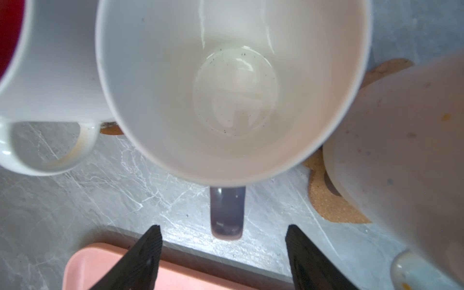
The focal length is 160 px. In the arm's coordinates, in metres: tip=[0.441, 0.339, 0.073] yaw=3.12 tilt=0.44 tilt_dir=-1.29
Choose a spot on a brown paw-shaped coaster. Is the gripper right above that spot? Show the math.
Brown paw-shaped coaster: pixel (331, 203)
Going straight down, the gripper lands at: (233, 196)
Gap right in the picture ~ 0.081 m
Gap up in the picture ~ 0.000 m
Picture right, in the arm's axes = (cos(yaw), sin(yaw)) = (cos(3.12), sin(3.12)) = (-1.000, 0.022)
Picture up, in the arm's axes = (-sin(yaw), cos(yaw)) = (-0.022, -1.000)
Move = gap right * picture right + gap up * picture up = 0.081 * (-1.000, 0.022) + 0.000 * (-0.022, -1.000) = (-0.081, 0.002) m
New position = tip + move = (0.441, 0.339) + (-0.081, 0.002) = (0.360, 0.341) m
Distance to move = sqrt((-0.081)**2 + 0.002**2) = 0.081 m
Lined up (within 0.02 m)? 0.081 >= 0.02, so no
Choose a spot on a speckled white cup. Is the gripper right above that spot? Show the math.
Speckled white cup: pixel (402, 150)
Going straight down, the gripper lands at: (233, 196)
Gap right in the picture ~ 0.067 m
Gap up in the picture ~ 0.048 m
Picture right, in the arm's axes = (cos(yaw), sin(yaw)) = (cos(3.12), sin(3.12)) = (-1.000, 0.022)
Picture up, in the arm's axes = (-sin(yaw), cos(yaw)) = (-0.022, -1.000)
Move = gap right * picture right + gap up * picture up = 0.067 * (-1.000, 0.022) + 0.048 * (-0.022, -1.000) = (-0.068, -0.047) m
New position = tip + move = (0.441, 0.339) + (-0.068, -0.047) = (0.373, 0.292) m
Distance to move = sqrt((-0.068)**2 + (-0.047)**2) = 0.083 m
Lined up (within 0.02 m)? 0.083 >= 0.02, so no
